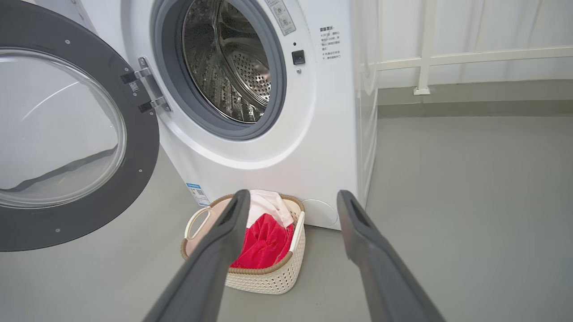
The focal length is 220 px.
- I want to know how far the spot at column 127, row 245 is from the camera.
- The depth is 76.1cm.
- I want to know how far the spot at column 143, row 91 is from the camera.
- The depth is 52.6cm.
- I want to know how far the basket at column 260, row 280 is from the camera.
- The depth is 42.7cm.
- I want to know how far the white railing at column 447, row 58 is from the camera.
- The depth is 95.9cm.
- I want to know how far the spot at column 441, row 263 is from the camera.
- The depth is 47.5cm.
